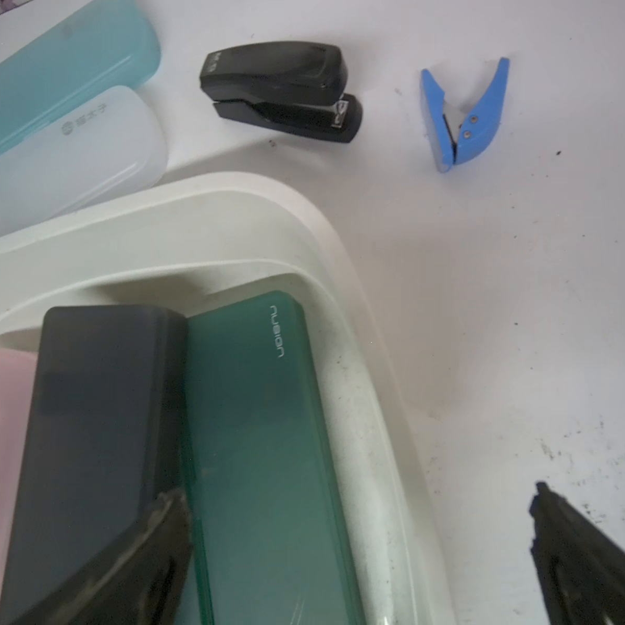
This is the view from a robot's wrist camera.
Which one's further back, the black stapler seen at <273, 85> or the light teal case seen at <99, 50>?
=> light teal case
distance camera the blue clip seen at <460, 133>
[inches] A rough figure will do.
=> 8
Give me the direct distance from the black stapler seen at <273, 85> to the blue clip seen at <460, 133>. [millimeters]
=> 114
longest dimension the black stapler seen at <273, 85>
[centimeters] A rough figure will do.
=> 10
